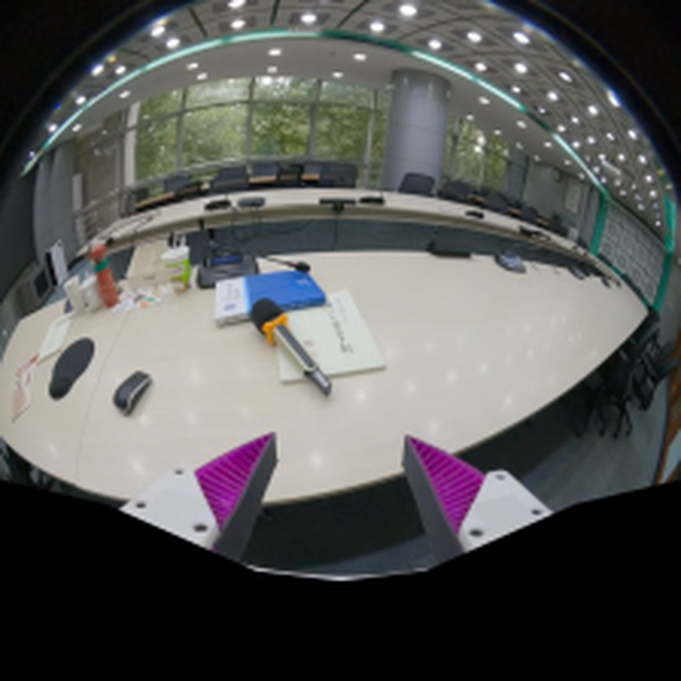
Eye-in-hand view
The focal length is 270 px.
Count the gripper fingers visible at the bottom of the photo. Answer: There are two gripper fingers.
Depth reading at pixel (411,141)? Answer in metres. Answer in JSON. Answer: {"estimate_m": 3.08}
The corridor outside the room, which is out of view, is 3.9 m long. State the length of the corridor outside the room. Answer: 3.9 m
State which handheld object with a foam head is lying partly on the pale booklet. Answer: the microphone
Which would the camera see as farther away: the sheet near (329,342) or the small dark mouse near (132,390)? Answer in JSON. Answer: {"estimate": "sheet"}
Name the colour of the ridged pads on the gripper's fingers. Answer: The ridged pads are purple.
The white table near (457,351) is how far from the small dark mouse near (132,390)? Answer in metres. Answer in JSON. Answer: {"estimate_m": 0.73}
